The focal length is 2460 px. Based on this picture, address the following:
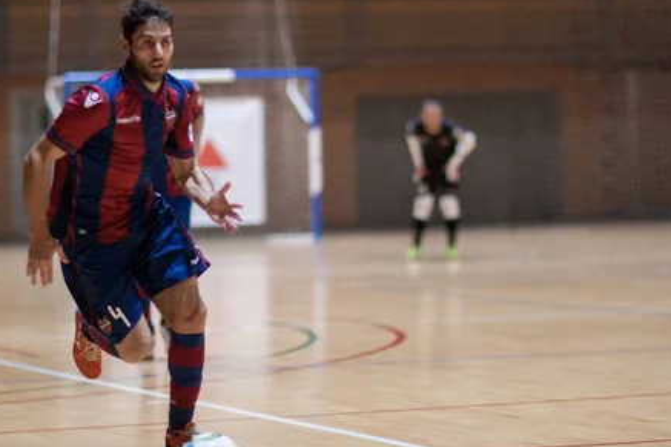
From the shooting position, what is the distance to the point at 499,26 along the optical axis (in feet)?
139

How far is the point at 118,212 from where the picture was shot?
993cm

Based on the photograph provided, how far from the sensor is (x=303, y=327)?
18381mm

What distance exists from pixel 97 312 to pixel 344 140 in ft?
107

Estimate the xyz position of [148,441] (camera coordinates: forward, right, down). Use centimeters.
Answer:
(1064, -81, 95)

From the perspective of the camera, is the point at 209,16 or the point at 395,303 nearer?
the point at 395,303

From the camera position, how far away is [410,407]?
12.0 metres

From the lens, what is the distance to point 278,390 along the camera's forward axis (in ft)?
43.1

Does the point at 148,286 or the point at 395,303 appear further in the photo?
the point at 395,303

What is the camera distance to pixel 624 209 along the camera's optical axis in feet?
146

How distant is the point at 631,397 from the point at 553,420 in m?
1.21

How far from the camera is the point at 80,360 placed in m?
10.8

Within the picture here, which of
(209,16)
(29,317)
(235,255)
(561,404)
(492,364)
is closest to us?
(561,404)

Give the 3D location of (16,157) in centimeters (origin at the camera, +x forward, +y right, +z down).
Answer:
(4087, -532, -110)

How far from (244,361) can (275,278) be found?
10.9m

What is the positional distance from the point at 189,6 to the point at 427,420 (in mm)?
29269

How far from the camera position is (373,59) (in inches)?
1626

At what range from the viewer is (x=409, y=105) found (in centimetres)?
4314

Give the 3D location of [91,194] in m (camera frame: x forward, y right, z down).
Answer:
(9.91, -0.99, -0.12)

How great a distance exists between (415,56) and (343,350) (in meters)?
26.0

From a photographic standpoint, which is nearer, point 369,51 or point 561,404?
point 561,404

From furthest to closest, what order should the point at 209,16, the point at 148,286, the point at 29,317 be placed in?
the point at 209,16
the point at 29,317
the point at 148,286

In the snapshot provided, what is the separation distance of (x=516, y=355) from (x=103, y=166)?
19.2 feet
